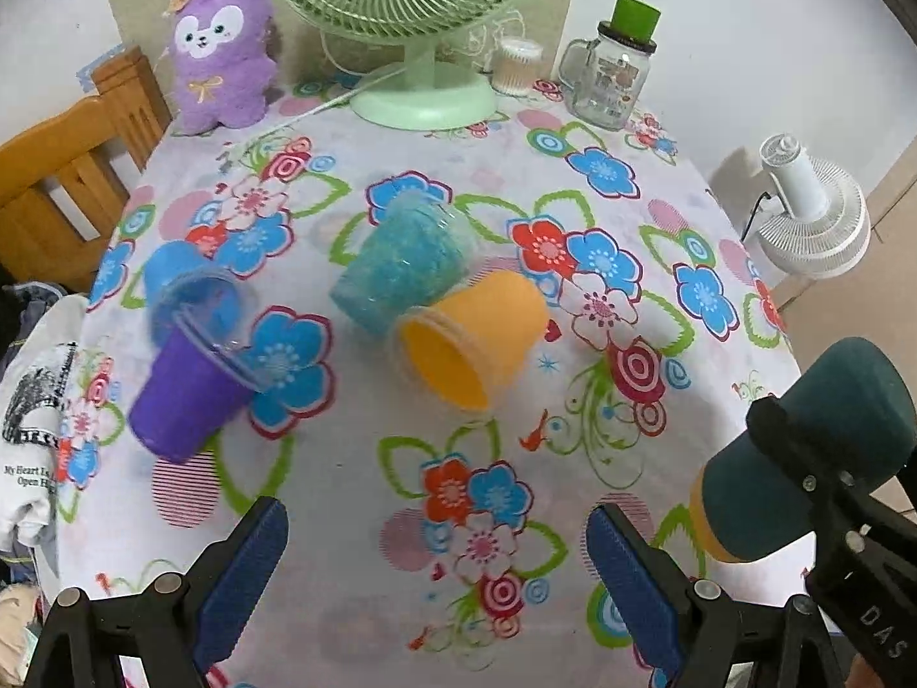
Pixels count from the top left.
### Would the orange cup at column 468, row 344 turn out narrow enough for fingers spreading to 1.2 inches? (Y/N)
N

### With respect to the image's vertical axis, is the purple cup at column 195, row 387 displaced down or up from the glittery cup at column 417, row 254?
down

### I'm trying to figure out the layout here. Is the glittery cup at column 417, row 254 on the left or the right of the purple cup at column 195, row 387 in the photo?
right

